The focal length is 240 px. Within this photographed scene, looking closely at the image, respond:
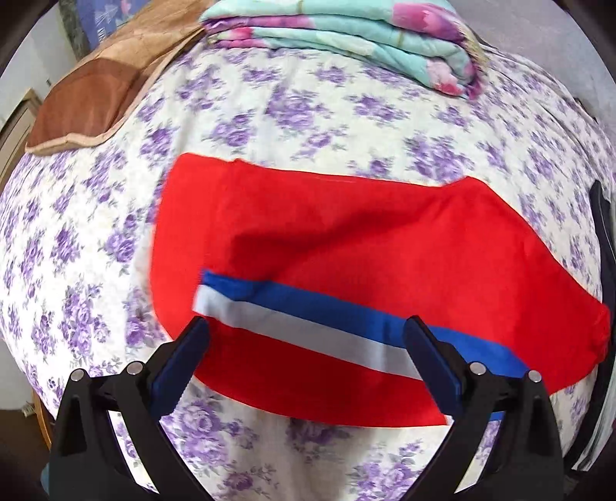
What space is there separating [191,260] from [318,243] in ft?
0.248

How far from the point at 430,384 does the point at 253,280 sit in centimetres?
10.7

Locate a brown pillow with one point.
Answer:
(88, 96)

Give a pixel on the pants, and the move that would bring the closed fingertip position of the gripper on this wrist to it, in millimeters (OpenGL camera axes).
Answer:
(347, 246), offset (27, 40, -22)

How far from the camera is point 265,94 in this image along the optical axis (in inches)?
8.09

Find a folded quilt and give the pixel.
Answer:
[347,35]

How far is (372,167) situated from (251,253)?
0.127m

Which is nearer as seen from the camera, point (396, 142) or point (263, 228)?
point (263, 228)

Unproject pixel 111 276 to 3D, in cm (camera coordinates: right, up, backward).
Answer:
(-16.3, -1.8, -14.9)

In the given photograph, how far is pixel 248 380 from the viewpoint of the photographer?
0.124 meters

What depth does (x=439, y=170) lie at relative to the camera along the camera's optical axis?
186 mm

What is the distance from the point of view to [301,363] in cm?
13.1

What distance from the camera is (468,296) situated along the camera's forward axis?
14.7 cm

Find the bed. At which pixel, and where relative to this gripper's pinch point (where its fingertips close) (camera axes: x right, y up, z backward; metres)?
(270,96), offset (-0.037, 0.199, -0.074)

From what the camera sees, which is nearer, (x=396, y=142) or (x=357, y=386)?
(x=357, y=386)

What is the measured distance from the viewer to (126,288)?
0.482ft

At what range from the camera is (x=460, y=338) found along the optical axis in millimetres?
138

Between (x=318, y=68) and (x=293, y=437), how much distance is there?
0.364m

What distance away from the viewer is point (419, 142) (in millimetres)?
197

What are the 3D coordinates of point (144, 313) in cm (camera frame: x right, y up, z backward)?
(-11.3, -4.1, -13.5)
